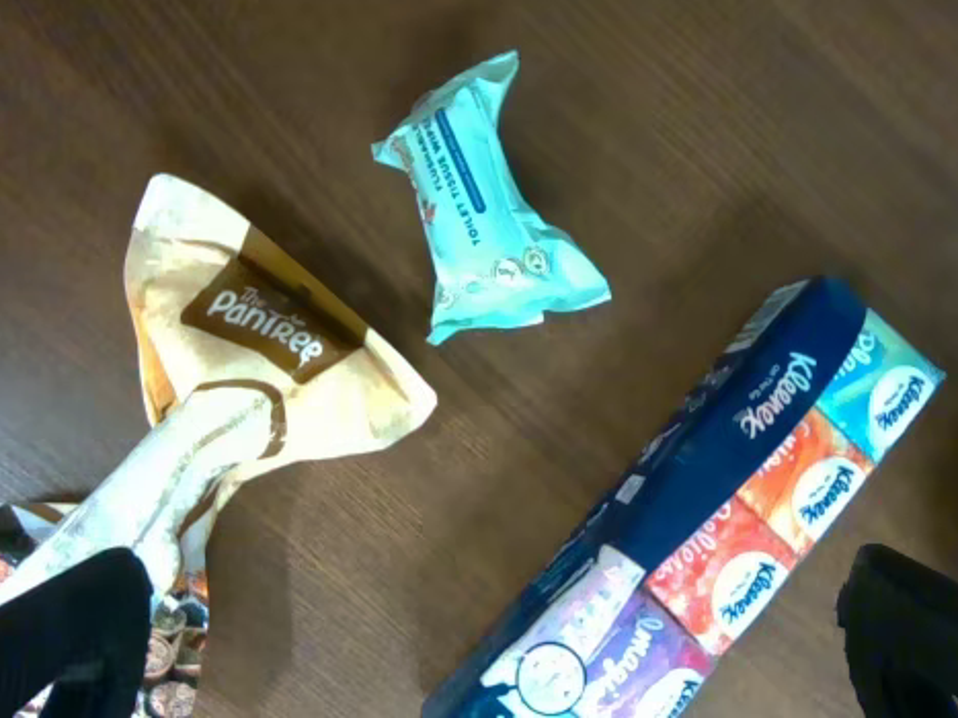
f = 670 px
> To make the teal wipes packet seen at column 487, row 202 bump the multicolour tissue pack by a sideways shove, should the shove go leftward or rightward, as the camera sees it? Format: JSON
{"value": "rightward"}
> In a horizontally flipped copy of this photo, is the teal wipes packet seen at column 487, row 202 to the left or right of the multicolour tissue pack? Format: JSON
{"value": "right"}
